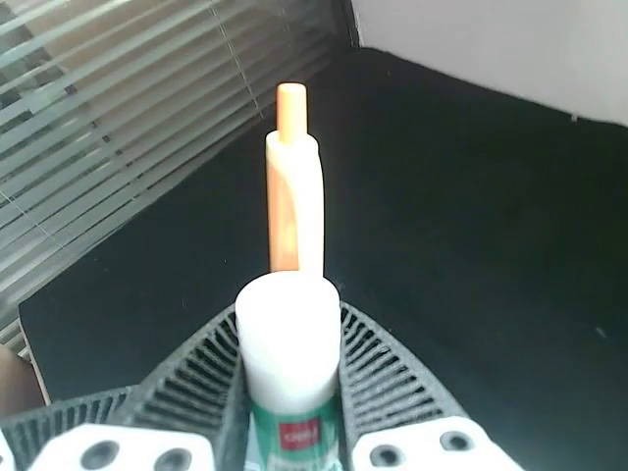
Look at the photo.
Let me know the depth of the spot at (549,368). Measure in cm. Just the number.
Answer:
33.1
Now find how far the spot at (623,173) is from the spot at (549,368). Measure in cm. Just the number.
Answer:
22.2
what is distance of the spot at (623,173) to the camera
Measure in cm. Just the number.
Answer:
42.8
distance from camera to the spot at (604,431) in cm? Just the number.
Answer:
29.7
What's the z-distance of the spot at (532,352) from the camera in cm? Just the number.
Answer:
34.1
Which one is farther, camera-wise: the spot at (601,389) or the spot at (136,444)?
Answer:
spot at (601,389)
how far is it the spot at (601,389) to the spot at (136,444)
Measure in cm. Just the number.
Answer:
34.5
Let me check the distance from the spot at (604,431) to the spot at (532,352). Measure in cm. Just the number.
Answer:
6.7
